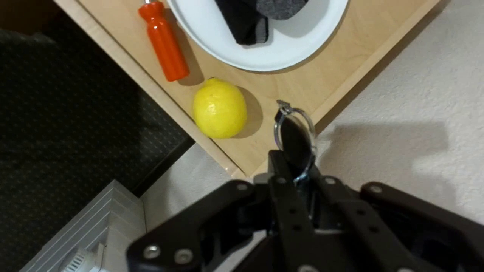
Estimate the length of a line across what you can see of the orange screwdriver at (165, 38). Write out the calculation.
True span ~ 2.8 cm
Edges: (151, 44), (175, 34)
Span in pixels = sqrt((175 - 151)**2 + (44 - 34)**2) = 26 px
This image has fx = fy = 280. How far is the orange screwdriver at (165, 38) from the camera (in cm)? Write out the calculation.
Depth = focal length * true span / span in pixels = 280 * 2.8 / 26 = 30.2 cm
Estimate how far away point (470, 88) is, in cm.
44.6
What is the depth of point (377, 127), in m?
0.51
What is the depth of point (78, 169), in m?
1.03
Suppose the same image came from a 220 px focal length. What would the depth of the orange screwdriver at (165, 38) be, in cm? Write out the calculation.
Depth = focal length * true span / span in pixels = 220 * 2.8 / 26 = 23.7 cm
